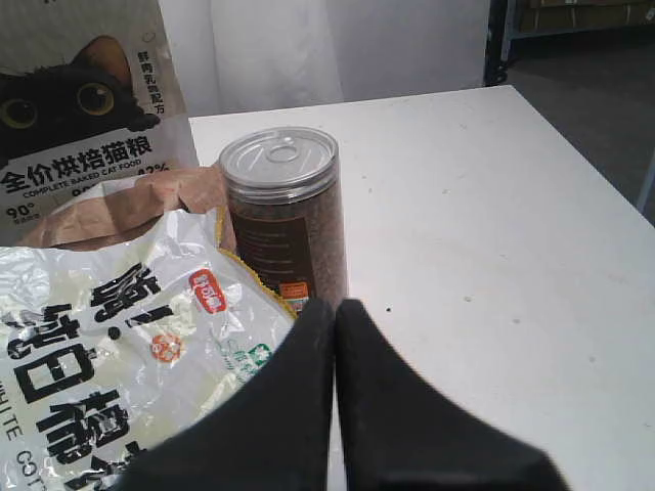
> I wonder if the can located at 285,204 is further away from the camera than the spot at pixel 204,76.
no
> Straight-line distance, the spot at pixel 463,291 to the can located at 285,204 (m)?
about 0.185 meters
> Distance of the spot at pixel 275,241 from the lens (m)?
about 0.286 meters
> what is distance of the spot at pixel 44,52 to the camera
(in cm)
about 29.6 centimeters
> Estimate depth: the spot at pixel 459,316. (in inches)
about 14.4 inches
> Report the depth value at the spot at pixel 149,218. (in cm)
about 30.8 centimeters
